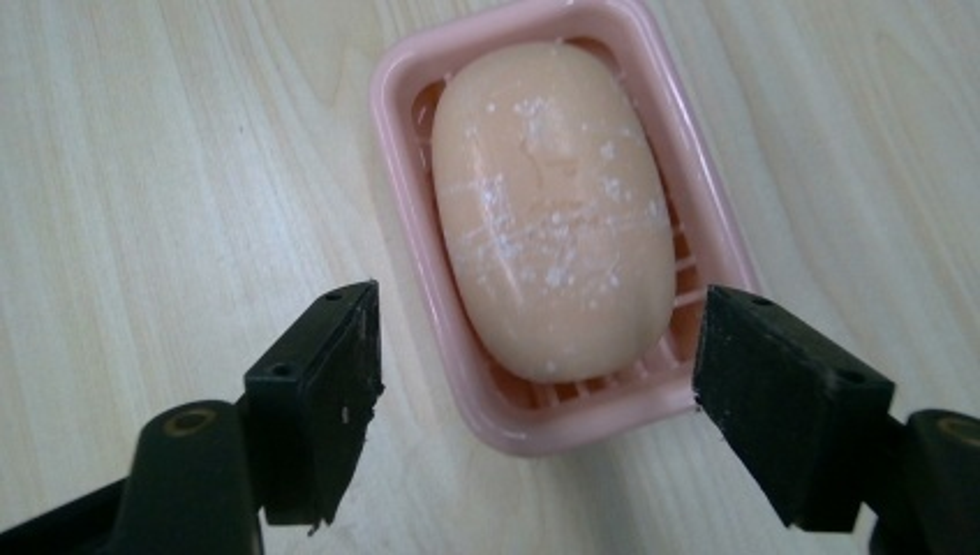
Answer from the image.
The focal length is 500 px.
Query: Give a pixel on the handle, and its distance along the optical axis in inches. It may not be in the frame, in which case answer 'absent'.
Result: absent
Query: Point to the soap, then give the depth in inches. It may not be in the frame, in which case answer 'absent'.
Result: 553,209, 4.8 in
